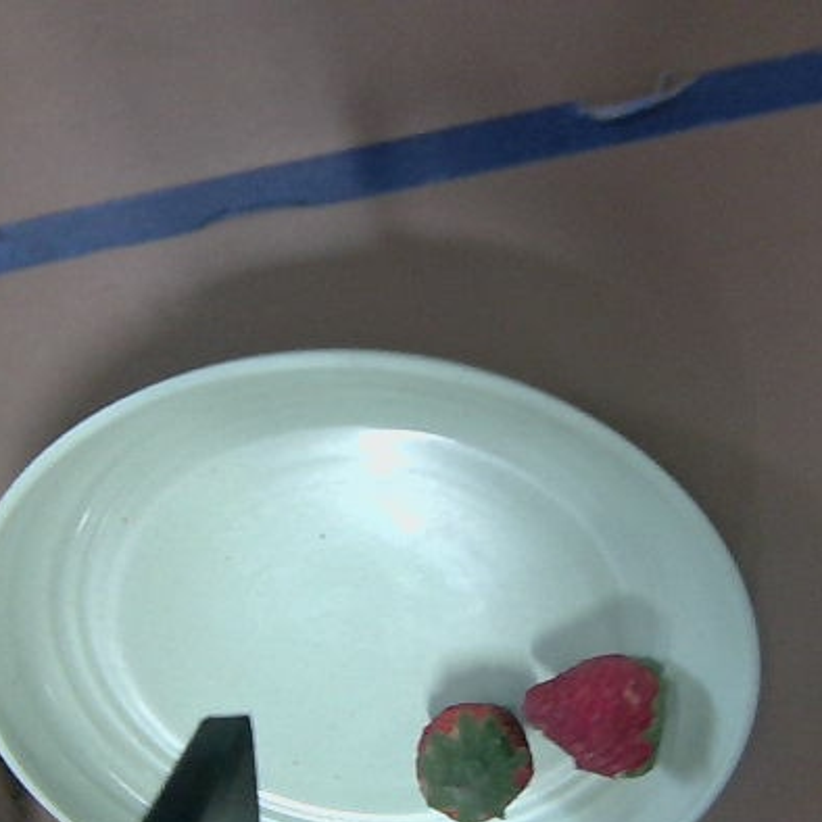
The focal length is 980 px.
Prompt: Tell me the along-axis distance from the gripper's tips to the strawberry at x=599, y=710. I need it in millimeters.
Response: 88 mm

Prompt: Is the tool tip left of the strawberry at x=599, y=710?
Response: Yes

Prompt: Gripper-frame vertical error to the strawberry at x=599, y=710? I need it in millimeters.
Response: Down by 35 mm

